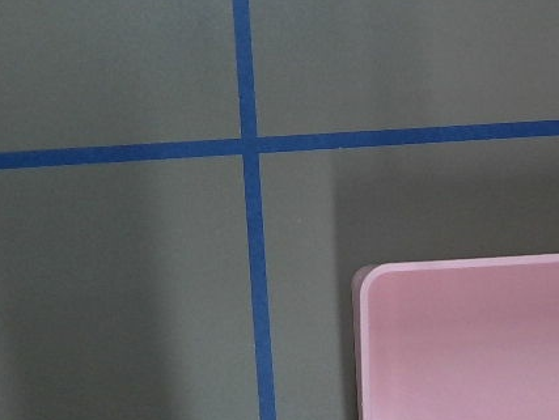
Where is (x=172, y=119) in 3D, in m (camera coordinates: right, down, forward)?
(-0.065, -0.055, 0.377)

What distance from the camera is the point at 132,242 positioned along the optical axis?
37.6cm

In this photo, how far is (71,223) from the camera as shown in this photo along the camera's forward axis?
37.6 centimetres

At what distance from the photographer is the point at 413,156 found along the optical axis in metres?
0.378

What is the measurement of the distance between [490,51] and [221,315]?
0.781 ft

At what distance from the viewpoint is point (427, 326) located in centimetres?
37.3

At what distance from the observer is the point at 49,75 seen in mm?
376

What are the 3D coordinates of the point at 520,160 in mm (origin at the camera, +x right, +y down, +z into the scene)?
(155, -32, 378)

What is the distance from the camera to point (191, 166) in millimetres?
377

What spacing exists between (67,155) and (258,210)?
119 millimetres

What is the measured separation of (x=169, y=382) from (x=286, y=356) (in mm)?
72

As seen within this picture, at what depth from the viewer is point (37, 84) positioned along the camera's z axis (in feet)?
1.234

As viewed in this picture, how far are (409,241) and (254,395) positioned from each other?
136 mm

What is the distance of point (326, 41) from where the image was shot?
378 mm

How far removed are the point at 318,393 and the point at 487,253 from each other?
0.455ft

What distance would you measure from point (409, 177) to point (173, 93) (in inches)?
6.08

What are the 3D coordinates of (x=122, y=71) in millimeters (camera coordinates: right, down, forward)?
(-95, -84, 377)

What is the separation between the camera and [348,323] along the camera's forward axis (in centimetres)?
37.6
